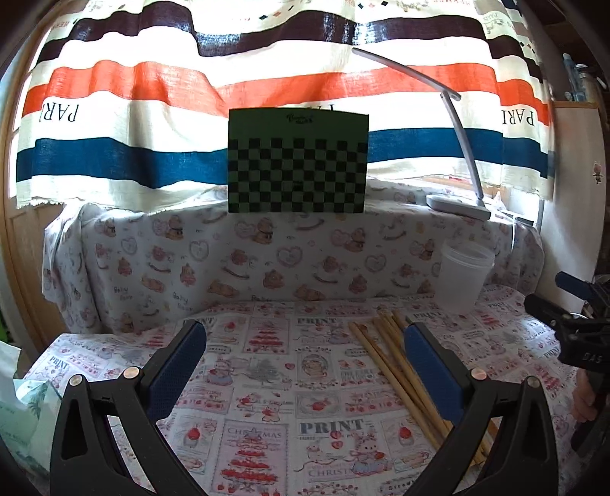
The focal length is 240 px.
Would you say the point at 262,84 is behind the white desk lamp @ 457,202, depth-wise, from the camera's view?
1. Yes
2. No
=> 2. No
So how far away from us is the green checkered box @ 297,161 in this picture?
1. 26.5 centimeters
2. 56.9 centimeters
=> 1. 26.5 centimeters
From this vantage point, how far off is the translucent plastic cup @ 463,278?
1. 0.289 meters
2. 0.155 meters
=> 1. 0.289 meters
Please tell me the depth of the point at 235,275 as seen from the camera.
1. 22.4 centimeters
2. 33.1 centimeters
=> 2. 33.1 centimeters
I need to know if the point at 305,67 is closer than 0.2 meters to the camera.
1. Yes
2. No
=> 2. No
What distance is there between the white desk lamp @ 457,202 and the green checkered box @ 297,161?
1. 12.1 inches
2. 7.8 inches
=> 1. 12.1 inches
